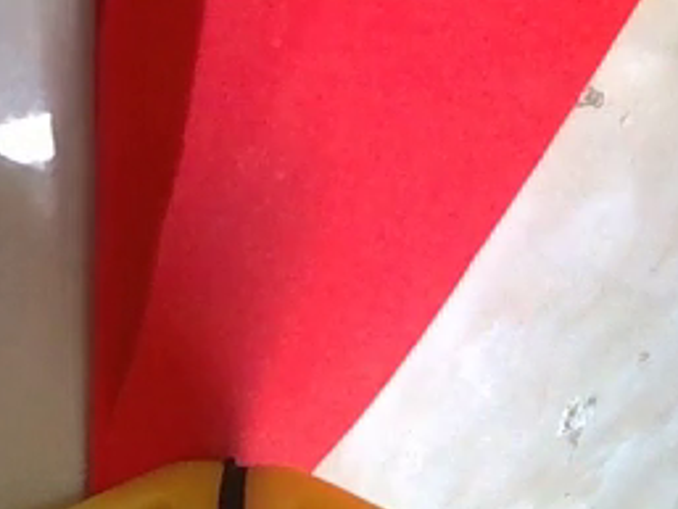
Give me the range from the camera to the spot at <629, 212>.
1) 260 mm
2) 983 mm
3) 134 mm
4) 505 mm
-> 3) 134 mm
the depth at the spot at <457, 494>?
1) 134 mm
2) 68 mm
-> 1) 134 mm
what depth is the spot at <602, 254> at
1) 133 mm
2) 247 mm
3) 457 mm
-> 1) 133 mm
